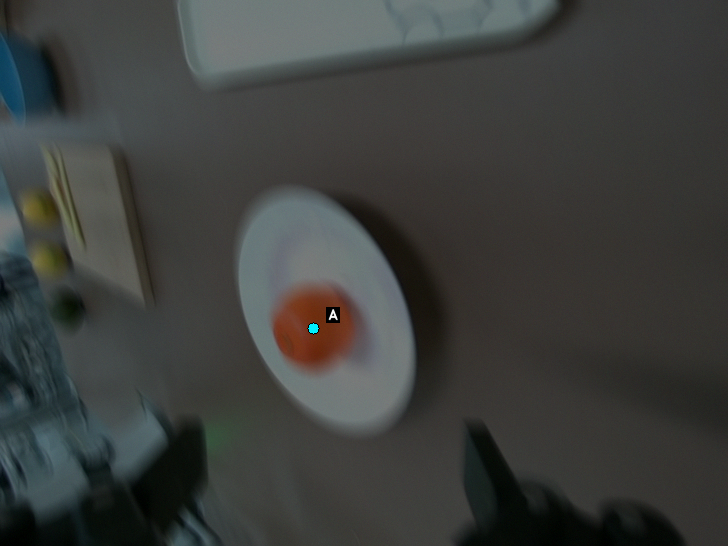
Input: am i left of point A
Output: no
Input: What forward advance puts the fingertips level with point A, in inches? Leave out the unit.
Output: 8.0
